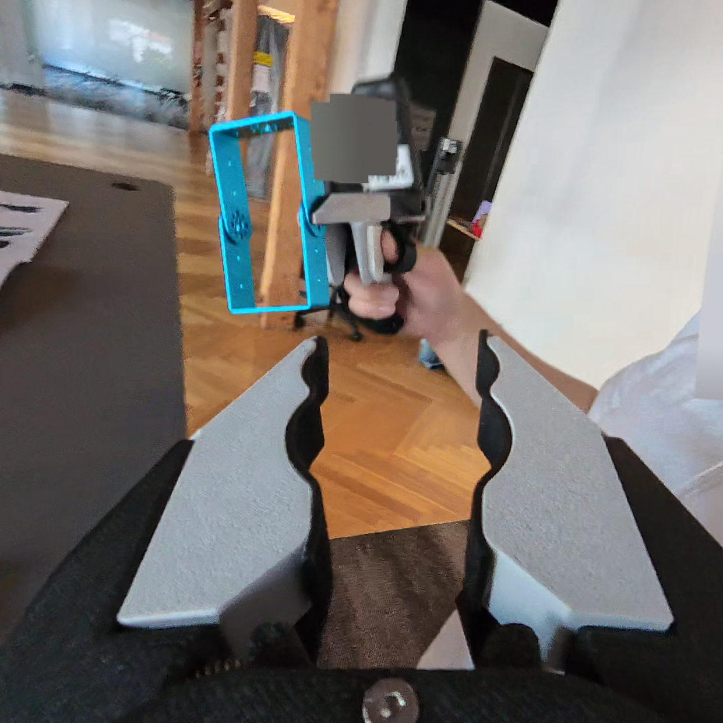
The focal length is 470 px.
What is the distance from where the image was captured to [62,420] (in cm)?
28.1

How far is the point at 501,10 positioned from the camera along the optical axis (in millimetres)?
4765

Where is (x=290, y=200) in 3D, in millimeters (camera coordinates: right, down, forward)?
(-367, -872, 2657)

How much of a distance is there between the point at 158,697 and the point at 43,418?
0.27 metres

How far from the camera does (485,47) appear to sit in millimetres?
4905

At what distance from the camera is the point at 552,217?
2.65 meters

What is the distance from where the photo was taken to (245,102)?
444.8cm

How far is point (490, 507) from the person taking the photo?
0.07m

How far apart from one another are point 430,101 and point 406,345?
10.255ft

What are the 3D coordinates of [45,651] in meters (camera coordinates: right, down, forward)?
(-0.039, 0.037, 0.062)

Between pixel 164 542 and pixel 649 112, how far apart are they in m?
2.73

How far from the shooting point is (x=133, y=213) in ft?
2.10

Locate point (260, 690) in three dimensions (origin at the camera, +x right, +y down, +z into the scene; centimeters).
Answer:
(-1.1, 3.6, 5.1)

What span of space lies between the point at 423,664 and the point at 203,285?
344.9 centimetres

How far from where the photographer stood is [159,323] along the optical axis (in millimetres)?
403

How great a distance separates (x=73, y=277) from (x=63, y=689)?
452 millimetres

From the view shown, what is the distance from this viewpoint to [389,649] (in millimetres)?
1372
